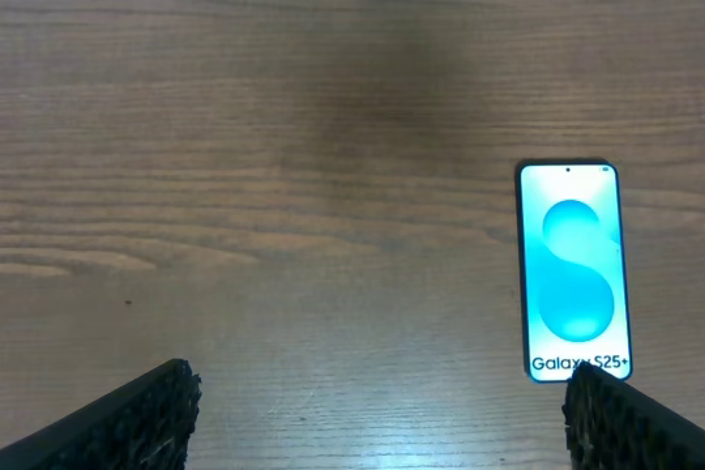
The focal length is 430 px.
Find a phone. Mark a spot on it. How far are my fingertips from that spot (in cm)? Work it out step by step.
Where the fingertips would meet: at (381, 385), depth ~ 9.5 cm
Phone: at (572, 261), depth ~ 30.5 cm
Forward = object depth - fingertip depth = 30.5 - 9.5 = 21.0 cm
Right of the fingertips ~ 13.5 cm
Down from the fingertips ~ -1.5 cm
Straight-line distance = sqrt(forward**2 + right**2 + down**2) = sqrt(21.0**2 + 13.5**2 + (-1.5)**2) = 25.0 cm
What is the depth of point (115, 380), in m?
0.291
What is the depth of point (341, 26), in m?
0.328
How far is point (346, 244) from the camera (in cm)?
30.8
